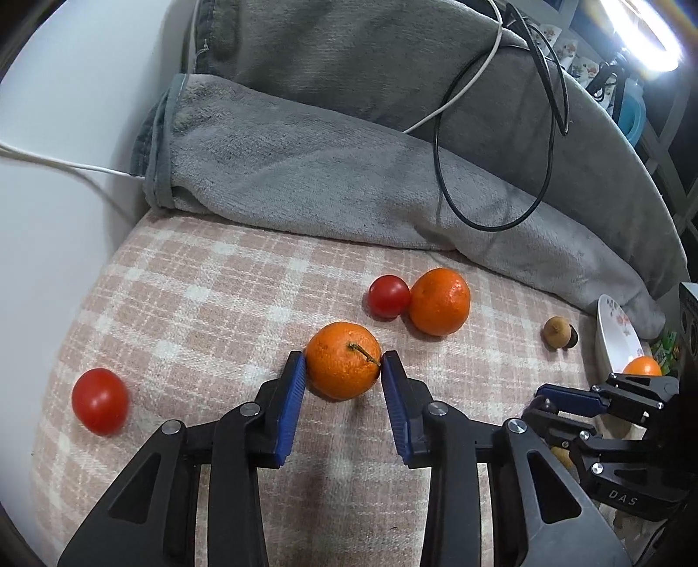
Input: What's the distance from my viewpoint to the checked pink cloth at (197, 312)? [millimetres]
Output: About 132 mm
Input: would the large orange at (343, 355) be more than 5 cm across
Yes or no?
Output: No
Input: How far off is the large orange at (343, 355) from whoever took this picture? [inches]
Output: About 4.4 in
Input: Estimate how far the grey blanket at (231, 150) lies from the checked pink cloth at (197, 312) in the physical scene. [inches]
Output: About 4.2 in
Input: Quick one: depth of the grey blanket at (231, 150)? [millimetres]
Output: About 151 mm
